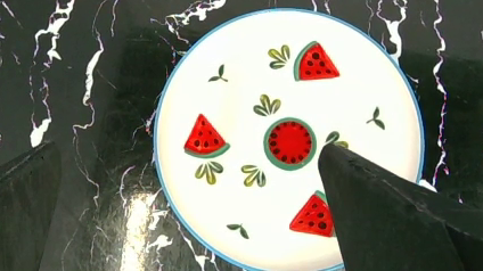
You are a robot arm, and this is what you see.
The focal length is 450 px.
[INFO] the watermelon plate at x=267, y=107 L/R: Right.
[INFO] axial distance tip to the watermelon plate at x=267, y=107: 5.7 in.
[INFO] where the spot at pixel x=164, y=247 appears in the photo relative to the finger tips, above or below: Below.
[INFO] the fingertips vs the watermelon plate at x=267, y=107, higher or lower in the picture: Lower.
